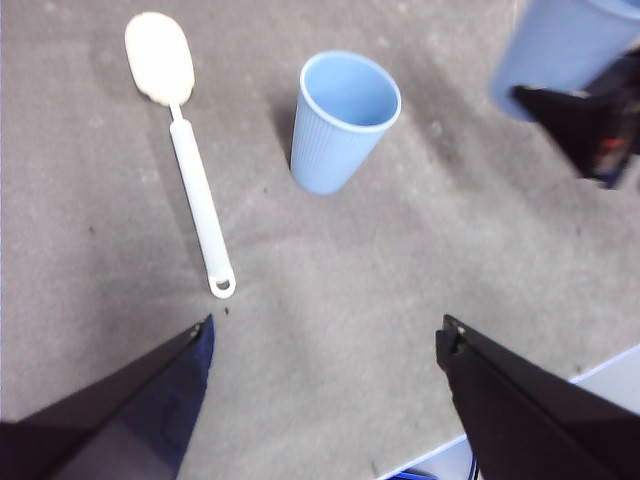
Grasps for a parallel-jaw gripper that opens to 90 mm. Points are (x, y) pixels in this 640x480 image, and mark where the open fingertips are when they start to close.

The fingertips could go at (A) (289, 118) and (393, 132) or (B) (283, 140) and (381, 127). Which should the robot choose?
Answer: A

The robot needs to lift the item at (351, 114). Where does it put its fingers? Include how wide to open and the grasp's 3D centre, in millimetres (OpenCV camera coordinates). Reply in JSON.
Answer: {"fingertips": [[292, 91], [391, 135]], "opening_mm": 90, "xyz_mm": [12, -106, 379]}

